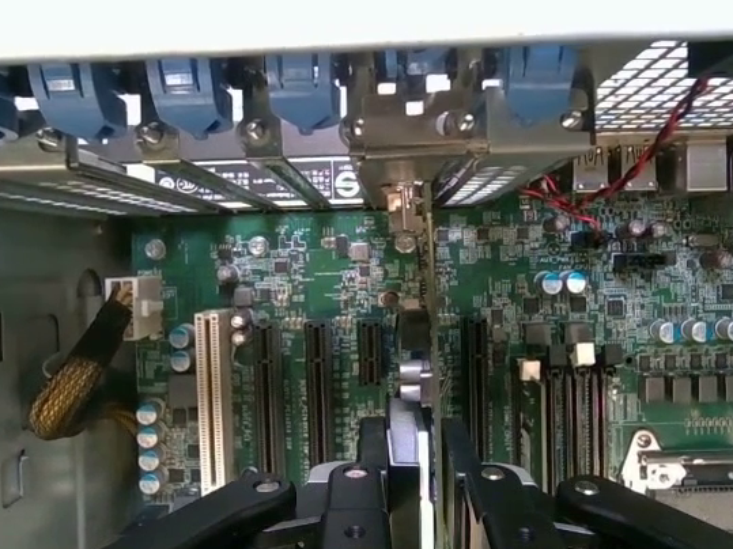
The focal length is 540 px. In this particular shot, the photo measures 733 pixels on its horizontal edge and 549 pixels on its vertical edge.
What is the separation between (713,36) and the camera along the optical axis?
61 mm

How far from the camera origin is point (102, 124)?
0.095 m

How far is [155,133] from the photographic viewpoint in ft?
0.341

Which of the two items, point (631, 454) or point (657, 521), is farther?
point (631, 454)

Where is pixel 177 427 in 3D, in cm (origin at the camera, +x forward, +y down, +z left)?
(21.5, 6.1, 7.6)

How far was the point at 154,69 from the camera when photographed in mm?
88

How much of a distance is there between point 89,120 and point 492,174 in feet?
0.284

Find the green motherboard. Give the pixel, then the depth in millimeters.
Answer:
(577, 333), 209 millimeters

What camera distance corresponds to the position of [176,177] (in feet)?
0.425

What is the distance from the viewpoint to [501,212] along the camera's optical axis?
211 millimetres

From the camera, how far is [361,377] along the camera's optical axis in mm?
208

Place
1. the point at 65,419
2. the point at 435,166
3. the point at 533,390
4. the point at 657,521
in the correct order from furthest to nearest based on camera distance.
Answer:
the point at 533,390
the point at 65,419
the point at 435,166
the point at 657,521

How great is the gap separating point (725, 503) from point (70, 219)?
0.888ft

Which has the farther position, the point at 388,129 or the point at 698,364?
the point at 698,364

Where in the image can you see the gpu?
(416,345)

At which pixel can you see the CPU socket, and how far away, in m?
[714,480], 0.209 m

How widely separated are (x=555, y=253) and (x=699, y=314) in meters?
0.063

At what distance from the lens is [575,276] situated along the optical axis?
20.3 cm

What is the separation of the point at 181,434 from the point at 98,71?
160 millimetres

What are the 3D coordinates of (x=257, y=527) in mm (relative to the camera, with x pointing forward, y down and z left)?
(95, 45, 19)
